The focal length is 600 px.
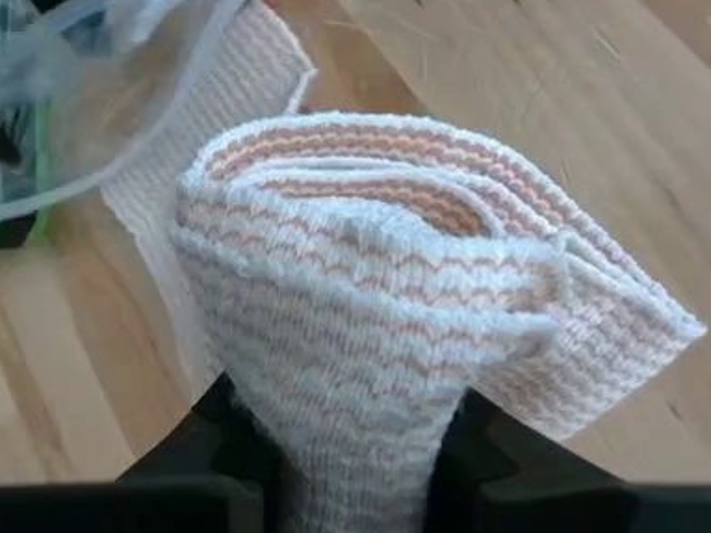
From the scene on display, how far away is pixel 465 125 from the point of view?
139mm

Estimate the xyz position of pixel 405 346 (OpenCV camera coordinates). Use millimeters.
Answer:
(5, 9, 68)

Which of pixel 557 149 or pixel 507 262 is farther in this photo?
pixel 557 149

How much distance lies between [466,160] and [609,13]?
0.06 meters

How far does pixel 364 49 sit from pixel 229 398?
10.2cm

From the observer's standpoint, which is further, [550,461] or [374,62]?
[374,62]

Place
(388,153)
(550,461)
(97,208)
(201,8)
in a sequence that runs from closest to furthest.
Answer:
(550,461) → (388,153) → (201,8) → (97,208)

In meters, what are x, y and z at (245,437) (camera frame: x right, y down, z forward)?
(-0.013, 0.019, 0.068)

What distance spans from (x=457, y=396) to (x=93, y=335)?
0.492 feet

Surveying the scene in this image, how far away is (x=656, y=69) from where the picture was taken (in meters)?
0.12

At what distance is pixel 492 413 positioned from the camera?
0.254ft

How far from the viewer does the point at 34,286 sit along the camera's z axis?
19.9cm

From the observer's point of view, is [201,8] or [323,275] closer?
[323,275]

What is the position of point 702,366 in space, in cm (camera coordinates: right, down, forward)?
(6.5, 1.9, 12.2)

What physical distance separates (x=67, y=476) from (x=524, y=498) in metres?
0.18

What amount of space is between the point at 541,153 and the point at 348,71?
5.1cm

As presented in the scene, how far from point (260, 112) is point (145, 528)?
0.14 m

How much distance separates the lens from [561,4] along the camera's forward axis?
0.13m

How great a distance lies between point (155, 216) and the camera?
6.78 inches

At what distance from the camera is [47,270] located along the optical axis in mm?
196

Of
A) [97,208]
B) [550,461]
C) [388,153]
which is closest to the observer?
[550,461]

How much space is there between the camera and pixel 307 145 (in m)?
0.09

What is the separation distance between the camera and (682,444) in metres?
0.12
